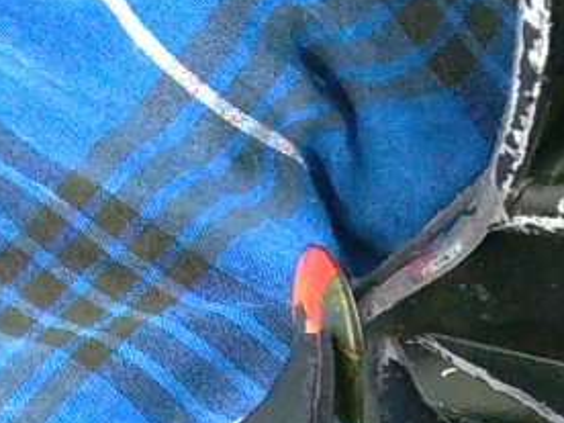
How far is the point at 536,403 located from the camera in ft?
0.406

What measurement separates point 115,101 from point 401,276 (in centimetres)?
6.3

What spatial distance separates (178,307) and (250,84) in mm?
49

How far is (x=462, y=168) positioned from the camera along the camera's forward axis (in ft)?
0.479

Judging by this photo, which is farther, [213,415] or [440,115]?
[213,415]

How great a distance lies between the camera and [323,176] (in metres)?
0.153

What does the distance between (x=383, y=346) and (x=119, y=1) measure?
0.246ft

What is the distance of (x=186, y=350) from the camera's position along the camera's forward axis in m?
0.168

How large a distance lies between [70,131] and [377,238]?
0.062 m

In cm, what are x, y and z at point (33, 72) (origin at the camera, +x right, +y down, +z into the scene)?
(-4.6, -2.6, 15.4)

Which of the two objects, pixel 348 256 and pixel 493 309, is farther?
pixel 348 256

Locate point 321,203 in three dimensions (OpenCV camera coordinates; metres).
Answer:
(0.008, -0.001, 0.154)

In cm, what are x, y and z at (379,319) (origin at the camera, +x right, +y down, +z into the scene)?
(1.7, 1.9, 14.0)

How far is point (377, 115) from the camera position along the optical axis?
0.145 m

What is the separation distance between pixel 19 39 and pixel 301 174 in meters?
0.057

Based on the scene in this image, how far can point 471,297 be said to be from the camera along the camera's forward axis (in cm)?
12.2

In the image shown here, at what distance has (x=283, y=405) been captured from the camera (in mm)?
107

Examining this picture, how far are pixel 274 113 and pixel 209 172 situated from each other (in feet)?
0.063

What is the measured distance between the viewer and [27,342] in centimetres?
16.7

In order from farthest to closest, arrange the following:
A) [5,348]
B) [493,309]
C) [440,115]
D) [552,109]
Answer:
1. [5,348]
2. [440,115]
3. [493,309]
4. [552,109]

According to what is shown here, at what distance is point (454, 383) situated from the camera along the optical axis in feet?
0.448

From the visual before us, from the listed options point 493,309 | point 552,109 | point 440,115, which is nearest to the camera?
point 552,109
